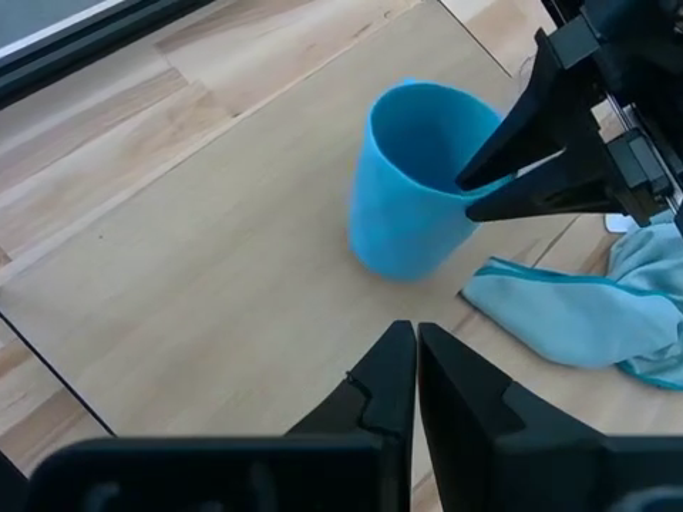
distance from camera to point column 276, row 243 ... 31.5 centimetres
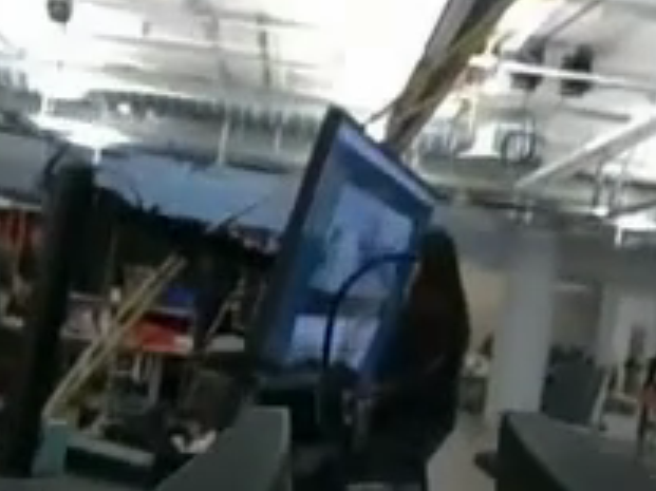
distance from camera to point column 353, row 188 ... 125.8 centimetres
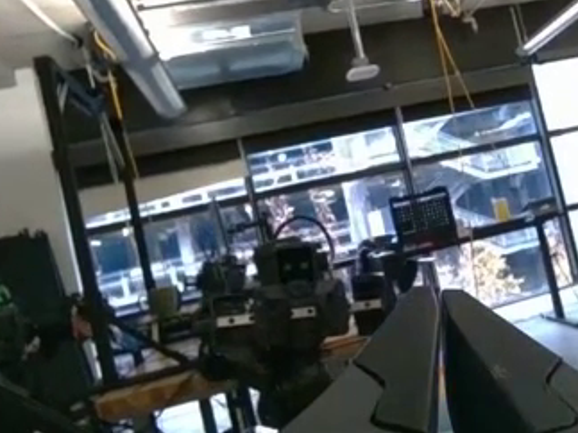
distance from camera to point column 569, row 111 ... 491.4 centimetres
